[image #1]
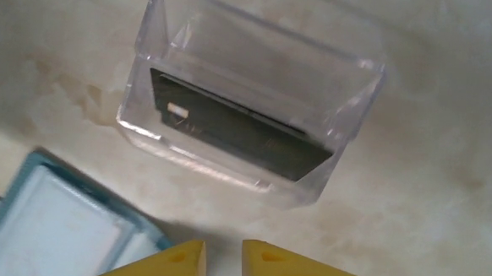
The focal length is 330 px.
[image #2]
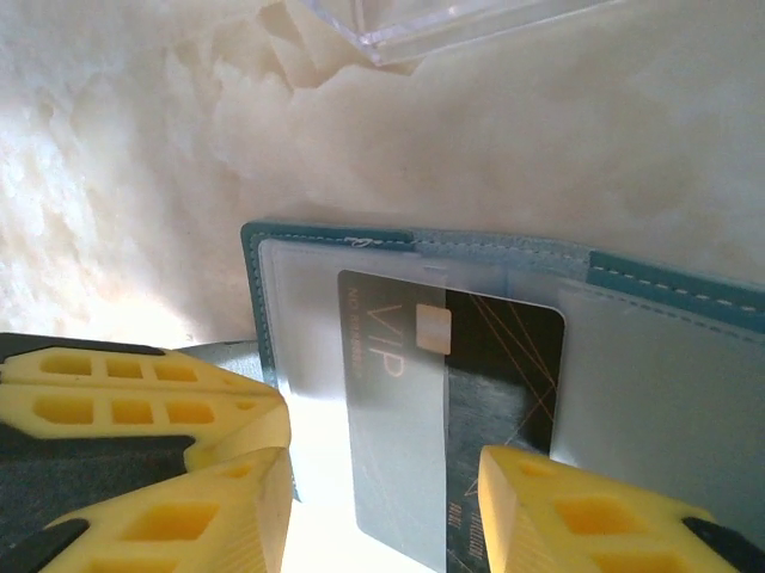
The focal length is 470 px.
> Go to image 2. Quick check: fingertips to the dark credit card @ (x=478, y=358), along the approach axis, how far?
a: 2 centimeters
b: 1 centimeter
a
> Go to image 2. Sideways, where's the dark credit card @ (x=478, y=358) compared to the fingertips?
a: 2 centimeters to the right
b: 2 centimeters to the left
a
